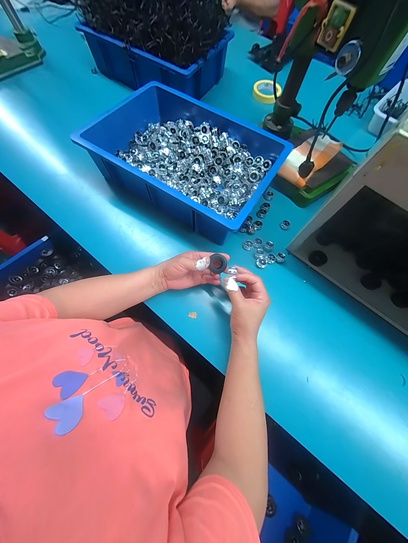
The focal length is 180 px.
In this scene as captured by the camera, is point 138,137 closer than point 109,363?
No

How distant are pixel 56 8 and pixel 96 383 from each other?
72.51 inches

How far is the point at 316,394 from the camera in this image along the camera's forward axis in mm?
349

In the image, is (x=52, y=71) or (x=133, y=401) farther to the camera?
(x=52, y=71)

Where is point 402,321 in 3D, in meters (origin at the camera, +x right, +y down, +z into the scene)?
(0.466, 0.118, 0.419)

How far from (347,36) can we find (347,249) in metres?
0.426

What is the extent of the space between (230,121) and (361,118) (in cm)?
63.0

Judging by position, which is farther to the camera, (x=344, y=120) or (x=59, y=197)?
(x=59, y=197)

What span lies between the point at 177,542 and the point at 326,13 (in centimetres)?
81.4

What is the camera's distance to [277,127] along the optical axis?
54.5 centimetres

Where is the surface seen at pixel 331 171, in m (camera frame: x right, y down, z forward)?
(0.366, -0.286, 0.511)

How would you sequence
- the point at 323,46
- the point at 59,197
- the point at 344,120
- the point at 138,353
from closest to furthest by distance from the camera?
the point at 138,353
the point at 323,46
the point at 344,120
the point at 59,197

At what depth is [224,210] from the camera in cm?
44.4

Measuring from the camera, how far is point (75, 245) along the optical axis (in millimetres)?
666

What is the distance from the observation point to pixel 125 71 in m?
0.688

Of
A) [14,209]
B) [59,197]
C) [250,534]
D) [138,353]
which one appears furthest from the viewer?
[59,197]

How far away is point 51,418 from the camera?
0.159 metres

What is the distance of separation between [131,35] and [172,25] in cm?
14.6

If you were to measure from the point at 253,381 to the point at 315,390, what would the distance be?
6.39 inches

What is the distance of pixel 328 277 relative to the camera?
0.443m

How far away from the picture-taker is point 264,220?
0.502 metres

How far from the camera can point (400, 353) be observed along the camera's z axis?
15.84 inches

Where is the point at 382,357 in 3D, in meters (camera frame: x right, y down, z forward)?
(0.394, 0.191, 0.395)
